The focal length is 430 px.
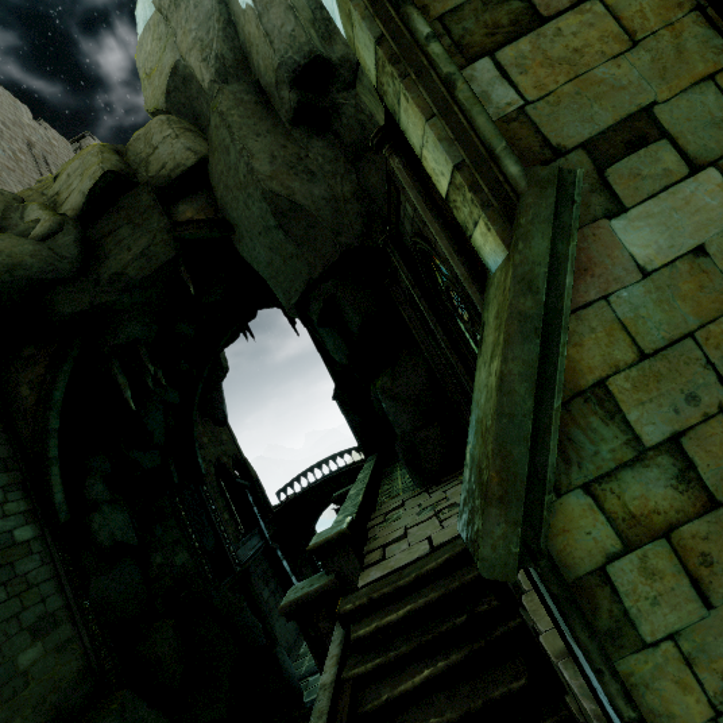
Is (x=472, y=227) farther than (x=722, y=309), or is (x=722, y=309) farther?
(x=472, y=227)

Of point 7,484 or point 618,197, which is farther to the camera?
point 7,484

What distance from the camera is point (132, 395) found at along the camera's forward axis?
683 inches

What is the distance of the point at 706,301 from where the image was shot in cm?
245

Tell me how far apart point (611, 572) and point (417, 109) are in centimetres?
296

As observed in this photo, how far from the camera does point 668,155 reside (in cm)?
255

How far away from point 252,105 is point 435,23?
38.2 ft

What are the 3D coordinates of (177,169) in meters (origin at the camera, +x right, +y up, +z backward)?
(-6.14, 6.41, -13.95)

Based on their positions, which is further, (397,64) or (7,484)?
(7,484)

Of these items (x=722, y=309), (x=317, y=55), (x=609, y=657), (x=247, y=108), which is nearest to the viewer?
(x=609, y=657)

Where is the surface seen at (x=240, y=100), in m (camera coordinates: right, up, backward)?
(-3.58, 7.71, -12.38)

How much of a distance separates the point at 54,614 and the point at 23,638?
1.13 m

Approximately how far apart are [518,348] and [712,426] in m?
1.08

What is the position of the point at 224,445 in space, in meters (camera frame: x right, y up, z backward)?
(-9.72, -5.92, -30.33)

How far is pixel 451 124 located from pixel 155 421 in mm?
17851

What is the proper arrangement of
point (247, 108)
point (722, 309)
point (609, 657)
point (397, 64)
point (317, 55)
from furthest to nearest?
point (247, 108) > point (317, 55) > point (397, 64) > point (722, 309) > point (609, 657)

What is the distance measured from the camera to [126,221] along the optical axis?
14.2 meters

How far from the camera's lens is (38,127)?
24000 millimetres

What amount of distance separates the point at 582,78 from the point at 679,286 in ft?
4.55

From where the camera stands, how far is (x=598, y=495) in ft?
7.79

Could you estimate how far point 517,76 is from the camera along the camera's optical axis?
2.67 metres

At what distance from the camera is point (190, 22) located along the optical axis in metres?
13.2

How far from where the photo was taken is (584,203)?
2.56 metres
